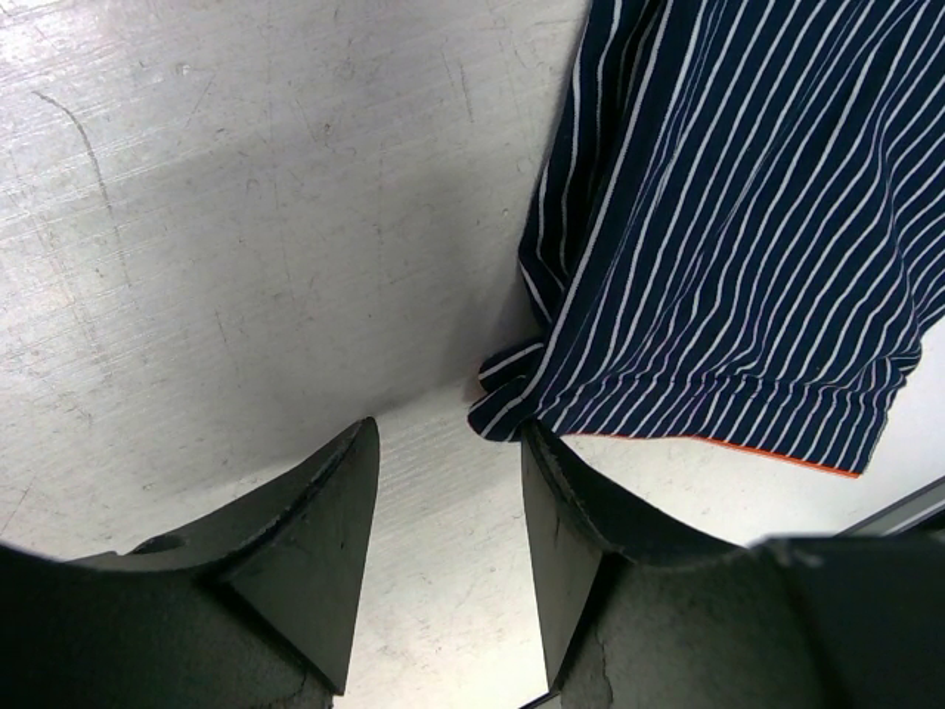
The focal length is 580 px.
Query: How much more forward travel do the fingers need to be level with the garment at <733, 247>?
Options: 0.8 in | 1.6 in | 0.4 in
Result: 1.6 in
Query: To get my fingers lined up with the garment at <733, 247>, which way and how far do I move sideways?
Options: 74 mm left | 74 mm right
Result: 74 mm right
